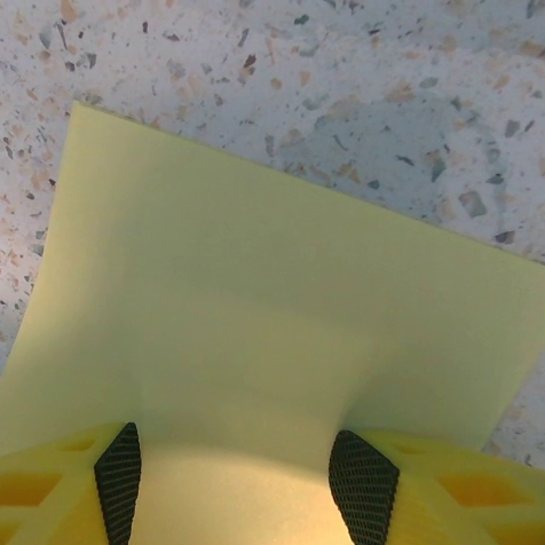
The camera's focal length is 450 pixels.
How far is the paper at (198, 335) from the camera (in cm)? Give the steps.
Actual size ≈ 9.6 cm
Endpoints: (36, 286), (493, 426)
Apparent size = sqrt((493 - 36)^2 + (426 - 286)^2) = 478 px
Depth = focal length * actual size / apparent size = 450 * 9.6 / 478 = 9.0 cm
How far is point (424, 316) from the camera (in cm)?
7.9
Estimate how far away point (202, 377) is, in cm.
9.2
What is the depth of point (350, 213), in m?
0.079
